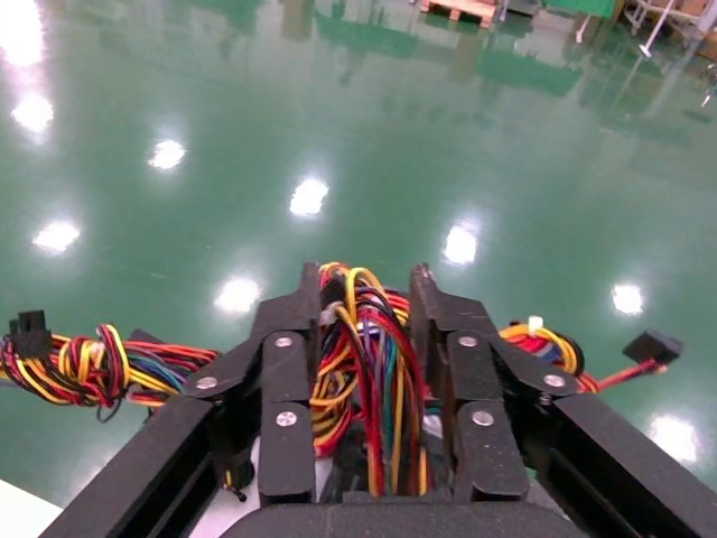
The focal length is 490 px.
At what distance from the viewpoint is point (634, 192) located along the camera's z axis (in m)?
3.03

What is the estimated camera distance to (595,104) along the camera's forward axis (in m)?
4.20

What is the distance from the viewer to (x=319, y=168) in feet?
8.02

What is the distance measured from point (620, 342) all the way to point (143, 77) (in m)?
2.77

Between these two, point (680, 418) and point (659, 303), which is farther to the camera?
point (659, 303)

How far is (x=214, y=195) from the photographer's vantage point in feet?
6.79

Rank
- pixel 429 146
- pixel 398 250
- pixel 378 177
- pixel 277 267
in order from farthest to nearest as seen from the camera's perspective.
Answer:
pixel 429 146 → pixel 378 177 → pixel 398 250 → pixel 277 267

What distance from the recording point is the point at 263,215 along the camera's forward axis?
2041 millimetres

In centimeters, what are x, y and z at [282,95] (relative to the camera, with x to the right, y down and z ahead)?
(-47.0, -106.8, 300.2)

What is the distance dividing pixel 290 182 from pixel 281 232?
395 mm

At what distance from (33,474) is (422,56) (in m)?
4.12

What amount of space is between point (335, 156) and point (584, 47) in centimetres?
452.3

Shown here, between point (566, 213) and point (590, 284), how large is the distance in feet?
1.92

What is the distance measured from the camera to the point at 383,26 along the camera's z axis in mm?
4720

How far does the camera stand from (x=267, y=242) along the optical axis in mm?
1919

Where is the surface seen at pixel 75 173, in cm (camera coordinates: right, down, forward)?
(-117.5, -39.8, 196.4)

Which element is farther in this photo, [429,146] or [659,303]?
[429,146]

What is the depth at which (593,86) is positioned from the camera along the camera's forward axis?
456.5 centimetres

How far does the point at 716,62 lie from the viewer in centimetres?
606.4

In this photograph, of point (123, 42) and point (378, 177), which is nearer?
point (378, 177)

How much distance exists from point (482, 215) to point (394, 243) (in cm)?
58.6

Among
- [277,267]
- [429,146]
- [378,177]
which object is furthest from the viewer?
[429,146]

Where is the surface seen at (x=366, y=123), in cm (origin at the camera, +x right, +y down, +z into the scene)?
(4.6, -87.9, 297.5)
